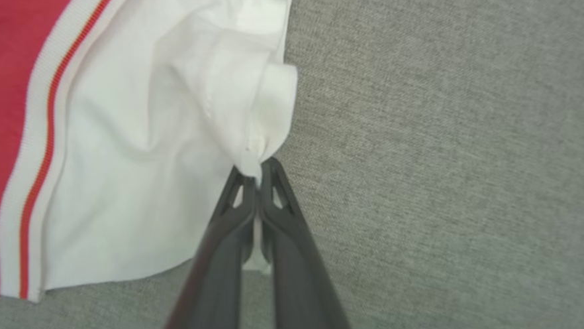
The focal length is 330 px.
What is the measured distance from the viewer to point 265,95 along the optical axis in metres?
0.105

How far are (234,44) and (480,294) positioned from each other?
13.0 centimetres

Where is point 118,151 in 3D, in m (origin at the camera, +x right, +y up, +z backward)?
(-0.066, 0.005, -0.116)

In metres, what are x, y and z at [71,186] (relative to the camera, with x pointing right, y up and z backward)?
(-0.085, -0.009, -0.116)

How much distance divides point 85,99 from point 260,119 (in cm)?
7.0

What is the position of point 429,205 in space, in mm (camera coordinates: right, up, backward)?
(51, -15, -132)

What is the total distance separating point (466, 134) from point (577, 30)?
0.065 metres

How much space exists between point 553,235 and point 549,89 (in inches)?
2.20

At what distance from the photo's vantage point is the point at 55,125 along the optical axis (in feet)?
0.366

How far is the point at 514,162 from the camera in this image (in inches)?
5.33

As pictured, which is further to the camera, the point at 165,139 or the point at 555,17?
the point at 555,17

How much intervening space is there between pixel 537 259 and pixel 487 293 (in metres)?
0.023

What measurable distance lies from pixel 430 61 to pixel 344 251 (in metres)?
0.080

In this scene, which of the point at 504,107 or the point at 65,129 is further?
the point at 504,107

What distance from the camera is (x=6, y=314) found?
0.121m

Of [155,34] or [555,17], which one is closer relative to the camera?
[155,34]

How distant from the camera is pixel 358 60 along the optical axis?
127mm

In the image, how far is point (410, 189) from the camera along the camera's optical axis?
5.17 inches

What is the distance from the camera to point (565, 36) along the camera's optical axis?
138mm

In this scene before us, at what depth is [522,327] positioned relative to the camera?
0.138 metres

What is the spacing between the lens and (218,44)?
107mm
